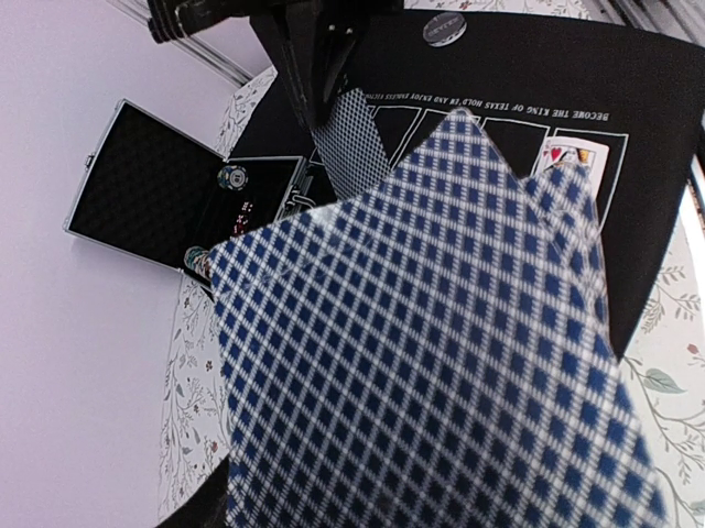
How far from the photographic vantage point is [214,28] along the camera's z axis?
67.6 cm

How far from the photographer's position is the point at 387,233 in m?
0.06

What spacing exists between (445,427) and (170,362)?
63.7 centimetres

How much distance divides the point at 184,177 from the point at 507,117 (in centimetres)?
46.7

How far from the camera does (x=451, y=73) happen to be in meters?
0.39

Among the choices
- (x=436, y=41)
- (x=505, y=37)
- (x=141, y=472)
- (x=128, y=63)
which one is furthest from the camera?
(x=128, y=63)

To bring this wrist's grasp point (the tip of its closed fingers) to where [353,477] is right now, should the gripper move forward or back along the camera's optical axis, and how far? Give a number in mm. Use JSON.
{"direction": "back", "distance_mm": 44}

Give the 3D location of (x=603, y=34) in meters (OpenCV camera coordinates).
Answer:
(0.245, -0.217, 0.261)

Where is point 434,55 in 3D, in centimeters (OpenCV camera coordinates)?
(10.5, -25.2, 41.1)

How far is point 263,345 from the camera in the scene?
0.208 ft

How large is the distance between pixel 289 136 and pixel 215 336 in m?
0.32

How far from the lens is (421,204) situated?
0.202ft

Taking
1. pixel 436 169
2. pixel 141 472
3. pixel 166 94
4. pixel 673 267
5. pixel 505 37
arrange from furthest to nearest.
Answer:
1. pixel 166 94
2. pixel 141 472
3. pixel 505 37
4. pixel 673 267
5. pixel 436 169

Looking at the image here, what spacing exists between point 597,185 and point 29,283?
687 millimetres

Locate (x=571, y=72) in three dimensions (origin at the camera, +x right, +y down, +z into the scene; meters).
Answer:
(0.208, -0.176, 0.280)

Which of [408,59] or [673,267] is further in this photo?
[408,59]

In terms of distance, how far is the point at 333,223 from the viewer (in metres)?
0.07

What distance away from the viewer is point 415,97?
40.7 cm

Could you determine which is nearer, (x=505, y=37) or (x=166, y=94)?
(x=505, y=37)

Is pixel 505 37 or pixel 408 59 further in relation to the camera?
pixel 408 59

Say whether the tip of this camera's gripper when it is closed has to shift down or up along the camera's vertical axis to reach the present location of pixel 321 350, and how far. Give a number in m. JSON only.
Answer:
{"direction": "up", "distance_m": 0.037}

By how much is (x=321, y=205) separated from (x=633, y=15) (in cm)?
43.0

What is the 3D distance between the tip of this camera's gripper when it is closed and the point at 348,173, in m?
0.18

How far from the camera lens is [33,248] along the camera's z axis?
1.392 feet

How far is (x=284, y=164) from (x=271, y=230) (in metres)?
0.43

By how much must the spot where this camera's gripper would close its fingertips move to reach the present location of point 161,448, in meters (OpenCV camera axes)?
(-0.318, 0.268, 0.431)

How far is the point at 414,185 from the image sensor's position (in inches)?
2.50
